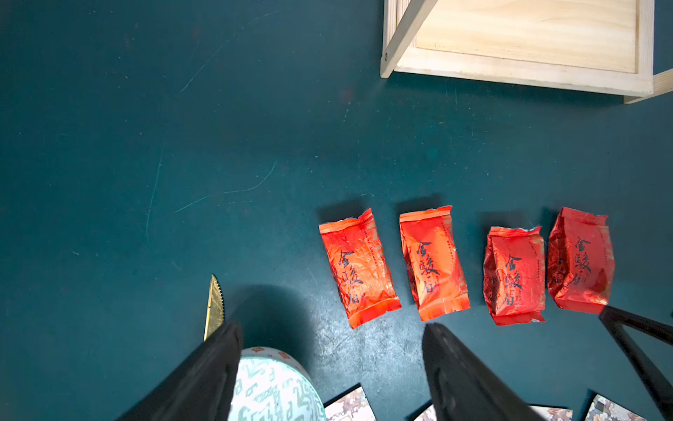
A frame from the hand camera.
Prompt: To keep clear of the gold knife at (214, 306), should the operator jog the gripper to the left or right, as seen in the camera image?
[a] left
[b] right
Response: b

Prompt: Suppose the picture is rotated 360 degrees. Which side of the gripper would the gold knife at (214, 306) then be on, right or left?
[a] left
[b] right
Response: a

